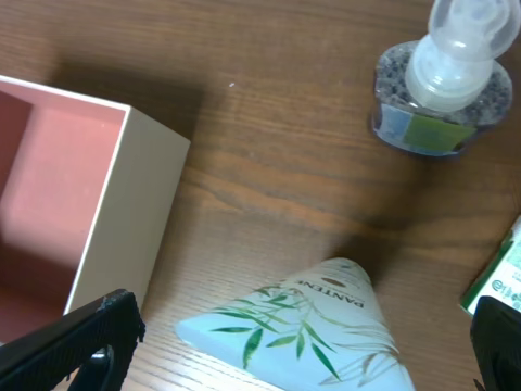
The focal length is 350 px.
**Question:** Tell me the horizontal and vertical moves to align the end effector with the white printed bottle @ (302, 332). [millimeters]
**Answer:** right: 1, down: 23

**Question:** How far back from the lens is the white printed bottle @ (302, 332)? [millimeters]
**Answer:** 121

